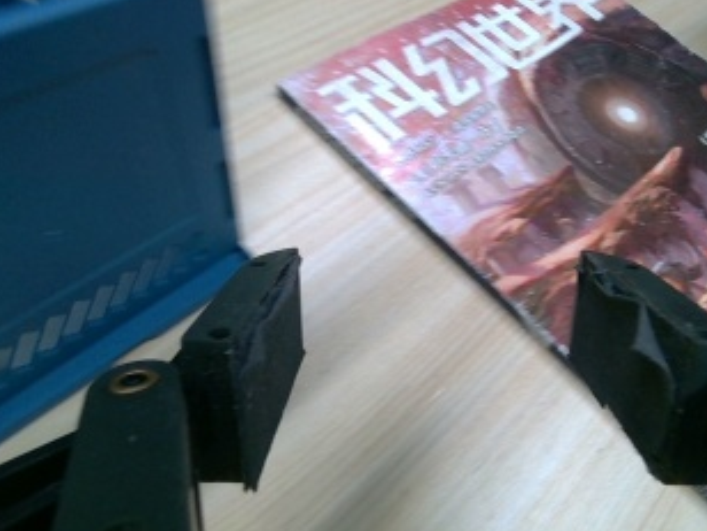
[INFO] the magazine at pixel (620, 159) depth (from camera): 8.4 inches
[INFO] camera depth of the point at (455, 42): 9.8 inches
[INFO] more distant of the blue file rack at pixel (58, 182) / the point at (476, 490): the point at (476, 490)
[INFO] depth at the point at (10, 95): 3.5 inches
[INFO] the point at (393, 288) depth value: 6.8 inches
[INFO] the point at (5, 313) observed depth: 4.8 inches
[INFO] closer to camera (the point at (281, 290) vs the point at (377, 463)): the point at (281, 290)
